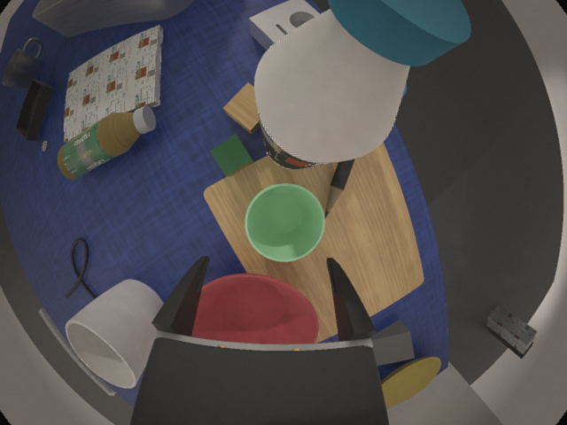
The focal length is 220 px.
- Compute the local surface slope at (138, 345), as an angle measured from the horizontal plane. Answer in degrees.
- around 89 degrees
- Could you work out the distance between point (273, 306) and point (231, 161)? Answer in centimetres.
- around 18.3 centimeters
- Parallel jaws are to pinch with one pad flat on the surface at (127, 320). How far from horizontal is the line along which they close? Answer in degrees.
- around 1 degree
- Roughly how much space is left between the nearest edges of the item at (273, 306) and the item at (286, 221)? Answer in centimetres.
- around 1.7 centimeters
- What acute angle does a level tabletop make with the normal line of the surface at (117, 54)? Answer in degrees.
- around 90 degrees
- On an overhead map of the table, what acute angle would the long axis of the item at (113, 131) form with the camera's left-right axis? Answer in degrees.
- around 13 degrees
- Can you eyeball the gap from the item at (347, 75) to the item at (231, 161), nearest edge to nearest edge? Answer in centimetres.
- around 1.7 centimeters
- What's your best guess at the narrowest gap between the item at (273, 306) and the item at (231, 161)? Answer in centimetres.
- around 9.4 centimeters
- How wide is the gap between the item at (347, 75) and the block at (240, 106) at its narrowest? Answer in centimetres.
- around 0.4 centimeters
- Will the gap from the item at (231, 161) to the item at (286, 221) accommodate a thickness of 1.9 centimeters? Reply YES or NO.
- YES
